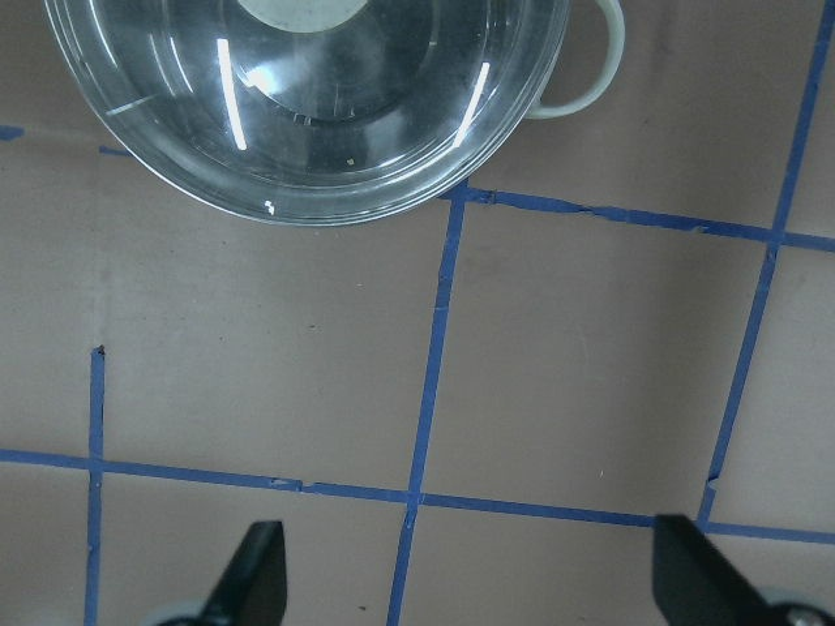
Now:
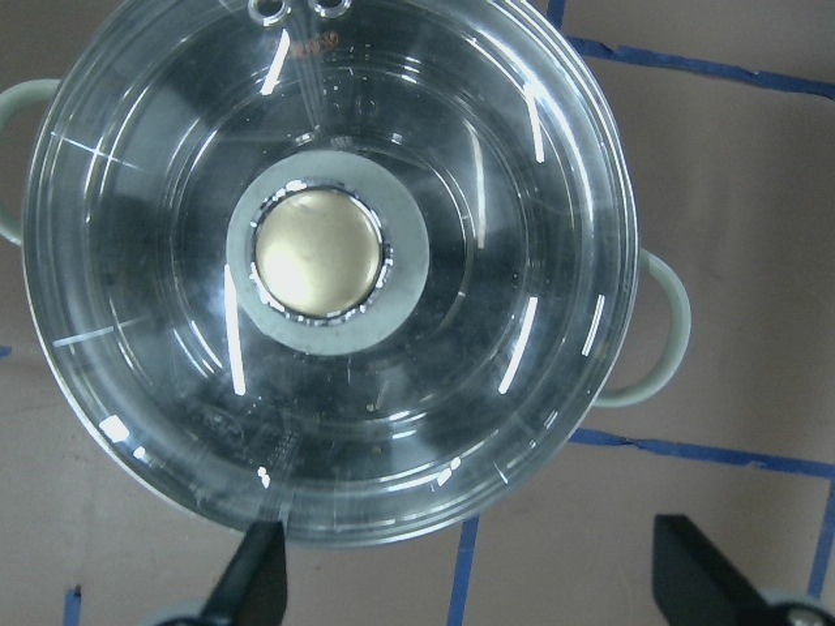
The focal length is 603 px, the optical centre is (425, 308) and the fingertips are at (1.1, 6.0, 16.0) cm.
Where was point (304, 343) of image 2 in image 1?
[282, 21]
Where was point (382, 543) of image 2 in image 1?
[359, 222]
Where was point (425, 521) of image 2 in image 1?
[398, 205]
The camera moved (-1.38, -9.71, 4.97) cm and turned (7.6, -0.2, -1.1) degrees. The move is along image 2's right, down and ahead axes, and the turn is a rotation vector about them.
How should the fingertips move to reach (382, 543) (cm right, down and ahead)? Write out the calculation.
Match in image 1: (359, 222)
Lens distortion: small
Corrected for the turn = (359, 222) rotated by (-7.6, 0.2, 1.1) degrees = (363, 301)
Disparity in y = 301 - 543 = -242 px
Pixels from centre = 301 - 308 = -7 px
Depth = (focal length * move down - pixels from centre * move ahead) / disparity = (603 * (-9.71) - (-7) * 4.97) / (-242) = (-5855.13 - (-34.79)) / (-242) = -5820.34 / (-242) = 24.1 cm
Right of the camera = (x - centre x) * depth / focal length = (382 - 425) * 24.1 / 603 = -1.7 cm
Down from the camera = (y - centre y) * depth / focal length = (543 - 308) * 24.1 / 603 = 9.4 cm
From the fingertips = (right, down, depth) - fingertips = (-1.7, 9.4, 24.1) - (1.1, 6.0, 16.0) = (-2.8, 3.4, 8.1) cm
If I closed now, would that point be between the fingertips? no
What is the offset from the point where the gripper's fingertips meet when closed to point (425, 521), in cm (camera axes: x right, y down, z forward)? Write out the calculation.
Match in image 1: (398, 205)
Lens distortion: small
Corrected for the turn = (398, 205) rotated by (-7.6, 0.2, 1.1) degrees = (402, 285)
Disparity in y = 285 - 521 = -236 px
Pixels from centre = 285 - 308 = -23 px
Depth = (focal length * move down - pixels from centre * move ahead) / disparity = (603 * (-9.71) - (-23) * 4.97) / (-236) = (-5855.13 - (-114.31)) / (-236) = -5740.82 / (-236) = 24.3 cm
Right of the camera = (x - centre x) * depth / focal length = (425 - 425) * 24.3 / 603 = 0.0 cm
Down from the camera = (y - centre y) * depth / focal length = (521 - 308) * 24.3 / 603 = 8.6 cm
From the fingertips = (right, down, depth) - fingertips = (0.0, 8.6, 24.3) - (1.1, 6.0, 16.0) = (-1.1, 2.6, 8.3) cm
If I closed now, would that point be between the fingertips? no
